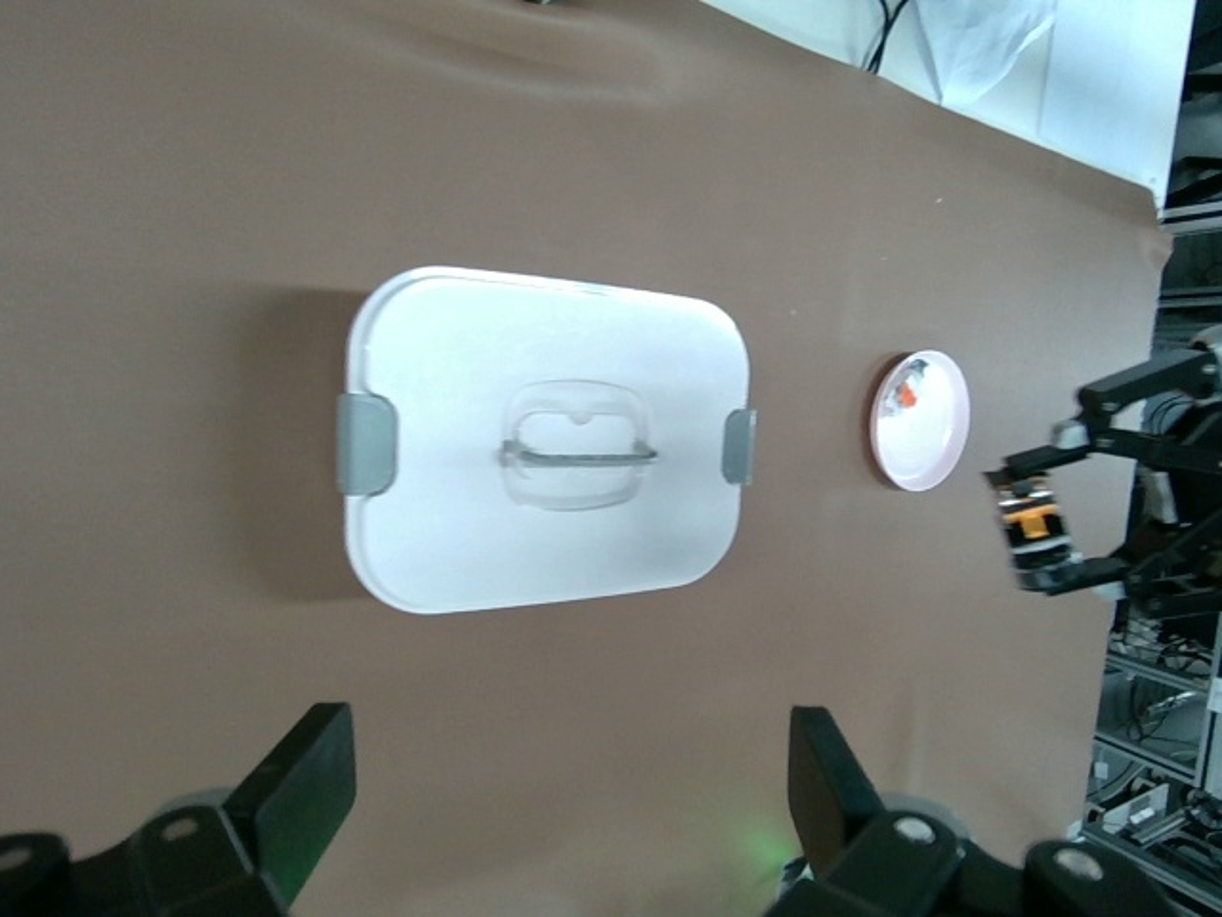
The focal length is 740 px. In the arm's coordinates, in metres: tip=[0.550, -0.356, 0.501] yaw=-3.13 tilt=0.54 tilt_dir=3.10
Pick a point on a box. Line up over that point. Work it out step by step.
Box: pixel (543, 440)
Where the gripper would land: (282, 488)
Error right in the picture: about 0.160 m
Error up in the picture: about 0.038 m
Picture right, in the arm's axes = (cos(yaw), sin(yaw)) = (cos(-3.13), sin(-3.13)) = (-1.000, -0.012)
Picture up, in the arm's axes = (-sin(yaw), cos(yaw)) = (0.012, -1.000)
Move = error right * picture right + error up * picture up = 0.160 * (-1.000, -0.012) + 0.038 * (0.012, -1.000) = (-0.160, -0.040) m
Target = tip + move = (0.550, -0.356) + (-0.160, -0.040) = (0.390, -0.396) m
Distance to move = sqrt((-0.160)^2 + (-0.040)^2) = 0.165 m
Lined up to begin with (within 0.02 m)? 0.165 >= 0.02, so no
